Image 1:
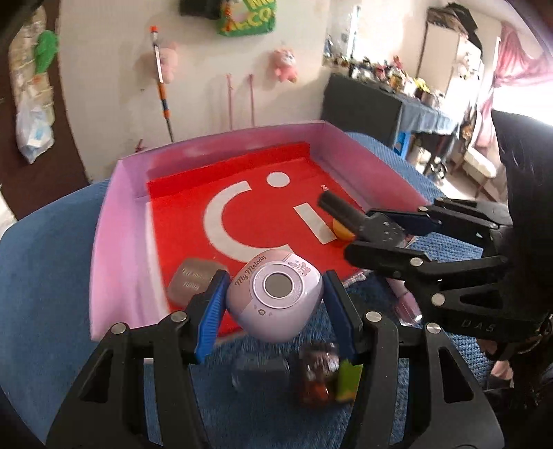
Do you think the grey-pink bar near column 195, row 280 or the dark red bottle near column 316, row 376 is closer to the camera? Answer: dark red bottle
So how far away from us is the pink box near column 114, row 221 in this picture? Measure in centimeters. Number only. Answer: 16.9
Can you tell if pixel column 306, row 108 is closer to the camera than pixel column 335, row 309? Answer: No
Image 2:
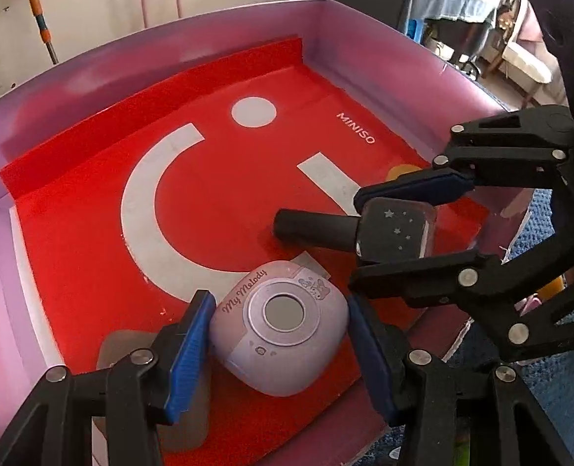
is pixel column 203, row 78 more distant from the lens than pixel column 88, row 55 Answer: Yes
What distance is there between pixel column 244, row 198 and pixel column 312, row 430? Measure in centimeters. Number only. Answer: 12.5
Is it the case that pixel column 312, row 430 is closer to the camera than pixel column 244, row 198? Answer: Yes
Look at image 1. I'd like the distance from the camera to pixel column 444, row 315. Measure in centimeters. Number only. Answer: 6.6
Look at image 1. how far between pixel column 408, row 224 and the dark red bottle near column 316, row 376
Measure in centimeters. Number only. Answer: 12.9
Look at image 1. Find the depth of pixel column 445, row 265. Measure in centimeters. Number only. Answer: 8.5
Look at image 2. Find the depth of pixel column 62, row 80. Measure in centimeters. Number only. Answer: 12.8
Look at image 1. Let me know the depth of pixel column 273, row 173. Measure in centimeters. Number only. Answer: 30.9
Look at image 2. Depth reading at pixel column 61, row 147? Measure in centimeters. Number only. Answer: 14.7
